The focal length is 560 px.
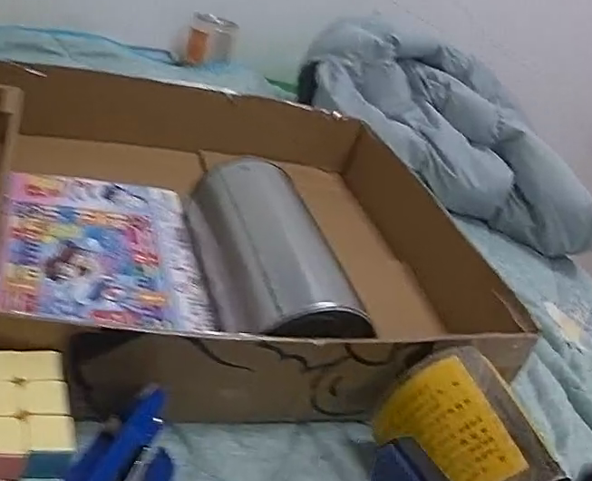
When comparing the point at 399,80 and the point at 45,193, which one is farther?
the point at 399,80

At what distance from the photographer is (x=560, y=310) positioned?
2.028ft

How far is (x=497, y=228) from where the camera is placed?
0.760 metres

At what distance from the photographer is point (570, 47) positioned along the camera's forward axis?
136.1cm

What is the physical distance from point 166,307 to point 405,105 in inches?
20.27

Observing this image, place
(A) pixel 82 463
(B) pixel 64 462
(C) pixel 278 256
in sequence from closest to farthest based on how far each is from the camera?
(B) pixel 64 462, (A) pixel 82 463, (C) pixel 278 256

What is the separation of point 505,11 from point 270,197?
45.90 inches

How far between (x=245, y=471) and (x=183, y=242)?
6.38 inches

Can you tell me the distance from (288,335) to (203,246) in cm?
10.2

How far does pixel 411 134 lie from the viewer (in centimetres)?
70.5

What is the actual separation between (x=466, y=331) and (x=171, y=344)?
0.281m

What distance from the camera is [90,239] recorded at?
0.340 metres

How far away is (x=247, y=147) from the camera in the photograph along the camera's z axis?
602 millimetres

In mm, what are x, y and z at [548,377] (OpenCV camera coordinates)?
(239, 115, 466)

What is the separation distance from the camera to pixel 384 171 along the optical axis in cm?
58.3

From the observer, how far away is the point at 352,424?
340 mm

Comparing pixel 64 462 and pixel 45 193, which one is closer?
pixel 64 462

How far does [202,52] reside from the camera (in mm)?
969

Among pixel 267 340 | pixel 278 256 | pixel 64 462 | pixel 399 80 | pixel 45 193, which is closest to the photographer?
pixel 64 462

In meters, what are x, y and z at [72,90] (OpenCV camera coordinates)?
(-0.211, -0.150, 0.500)

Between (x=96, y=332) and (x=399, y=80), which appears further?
(x=399, y=80)

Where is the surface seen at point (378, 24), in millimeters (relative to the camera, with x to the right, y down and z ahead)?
(134, -310, 774)

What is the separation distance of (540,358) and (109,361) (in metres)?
0.415
